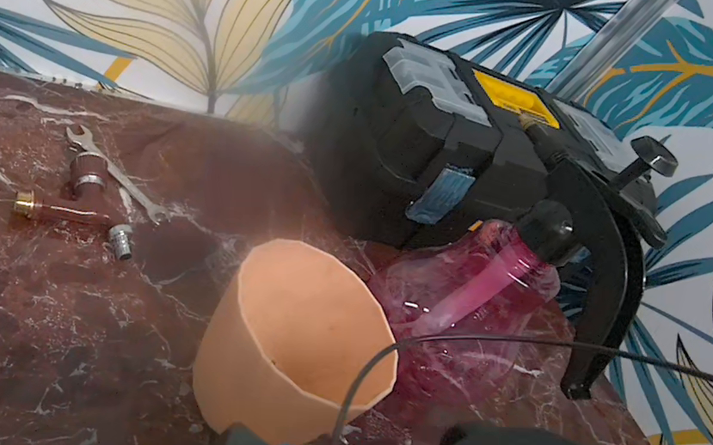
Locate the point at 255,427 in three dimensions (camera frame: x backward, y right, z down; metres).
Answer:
(-0.434, -0.077, 0.143)

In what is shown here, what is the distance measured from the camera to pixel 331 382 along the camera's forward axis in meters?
0.517

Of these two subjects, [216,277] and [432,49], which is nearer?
[216,277]

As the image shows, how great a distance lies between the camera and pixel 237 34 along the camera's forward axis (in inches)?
28.19

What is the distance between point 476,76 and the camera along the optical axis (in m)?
0.804

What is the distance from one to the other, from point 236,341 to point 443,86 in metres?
0.424

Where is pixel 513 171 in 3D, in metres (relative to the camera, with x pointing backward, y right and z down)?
(-0.733, 0.161, -0.056)

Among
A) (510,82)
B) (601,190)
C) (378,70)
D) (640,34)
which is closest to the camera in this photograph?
(601,190)

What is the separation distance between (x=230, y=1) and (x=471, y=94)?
303 millimetres

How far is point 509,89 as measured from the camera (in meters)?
0.844

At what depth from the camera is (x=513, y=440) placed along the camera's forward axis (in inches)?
7.96

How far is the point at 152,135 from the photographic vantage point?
0.652 m

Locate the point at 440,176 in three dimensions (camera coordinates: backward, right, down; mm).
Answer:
(-696, 82, -49)

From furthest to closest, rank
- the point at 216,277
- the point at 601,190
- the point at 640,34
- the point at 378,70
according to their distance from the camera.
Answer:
the point at 640,34 > the point at 378,70 > the point at 216,277 > the point at 601,190

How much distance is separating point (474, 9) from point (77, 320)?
662mm

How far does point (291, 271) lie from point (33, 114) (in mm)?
325

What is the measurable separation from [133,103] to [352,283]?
0.360m

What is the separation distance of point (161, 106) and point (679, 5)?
719mm

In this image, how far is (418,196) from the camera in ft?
2.326

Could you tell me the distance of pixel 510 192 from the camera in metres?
0.760

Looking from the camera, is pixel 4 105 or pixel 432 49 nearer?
pixel 4 105

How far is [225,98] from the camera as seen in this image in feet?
2.553

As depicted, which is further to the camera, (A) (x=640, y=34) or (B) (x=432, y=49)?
(A) (x=640, y=34)
